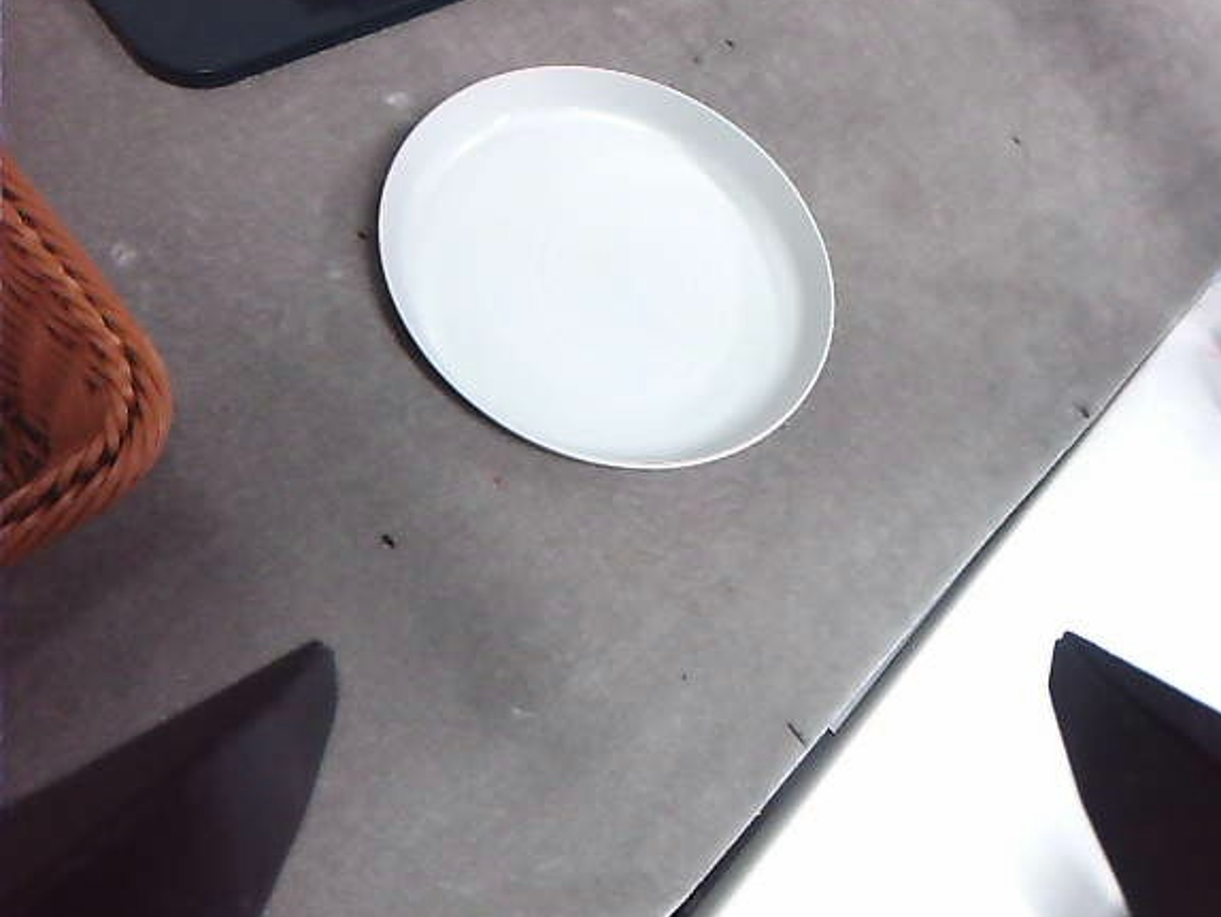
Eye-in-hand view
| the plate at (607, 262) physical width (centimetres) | 18.7 |
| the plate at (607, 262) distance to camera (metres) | 0.400 |
